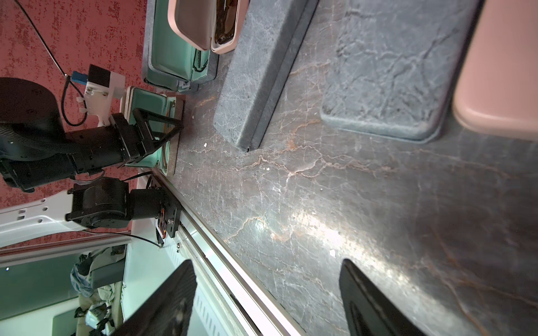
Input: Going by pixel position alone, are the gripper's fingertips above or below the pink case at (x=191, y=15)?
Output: Below.
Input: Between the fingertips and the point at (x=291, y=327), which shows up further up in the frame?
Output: The fingertips.
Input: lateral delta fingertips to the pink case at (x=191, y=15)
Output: Left: 10.5 cm.
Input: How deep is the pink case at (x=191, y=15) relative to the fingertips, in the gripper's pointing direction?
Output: 25.4 cm.
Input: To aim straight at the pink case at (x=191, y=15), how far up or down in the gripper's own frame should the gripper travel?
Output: Up: 14.4 cm.
